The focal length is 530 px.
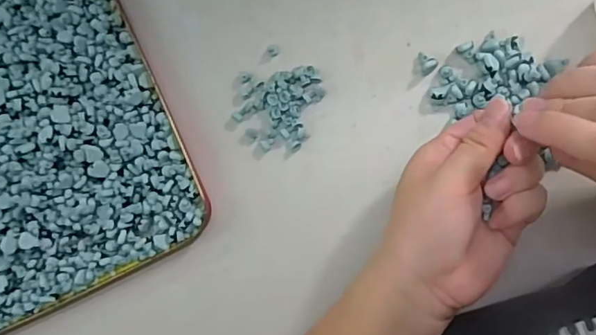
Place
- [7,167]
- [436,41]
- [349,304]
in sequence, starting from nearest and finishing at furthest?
[349,304], [436,41], [7,167]

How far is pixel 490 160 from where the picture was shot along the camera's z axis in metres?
0.27

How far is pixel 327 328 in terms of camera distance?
12.51 inches

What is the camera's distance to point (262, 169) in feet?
1.23

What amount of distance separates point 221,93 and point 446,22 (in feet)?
0.54

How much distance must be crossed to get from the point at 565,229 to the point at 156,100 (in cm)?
29.6

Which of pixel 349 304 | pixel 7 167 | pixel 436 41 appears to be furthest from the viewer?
pixel 7 167

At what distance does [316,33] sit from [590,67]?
181 millimetres

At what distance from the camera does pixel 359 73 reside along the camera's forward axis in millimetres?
355

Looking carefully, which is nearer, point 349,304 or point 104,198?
point 349,304

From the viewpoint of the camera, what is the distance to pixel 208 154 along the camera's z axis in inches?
15.02

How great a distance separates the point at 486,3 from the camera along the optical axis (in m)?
0.34

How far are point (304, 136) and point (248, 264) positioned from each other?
100 millimetres

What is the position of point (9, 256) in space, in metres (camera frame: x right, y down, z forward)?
(-0.203, 0.062, 0.401)

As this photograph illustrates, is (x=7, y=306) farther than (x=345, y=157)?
Yes

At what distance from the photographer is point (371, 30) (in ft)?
1.16

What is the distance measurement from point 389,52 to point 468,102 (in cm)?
6.3

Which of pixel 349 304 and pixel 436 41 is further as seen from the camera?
pixel 436 41

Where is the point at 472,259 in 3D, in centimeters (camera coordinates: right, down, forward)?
(9.6, 5.0, 28.0)

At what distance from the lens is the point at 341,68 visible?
14.07 inches

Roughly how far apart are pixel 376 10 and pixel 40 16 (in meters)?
0.24

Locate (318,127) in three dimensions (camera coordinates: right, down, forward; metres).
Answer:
(0.016, -0.029, 0.363)

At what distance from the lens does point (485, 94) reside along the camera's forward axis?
1.071ft
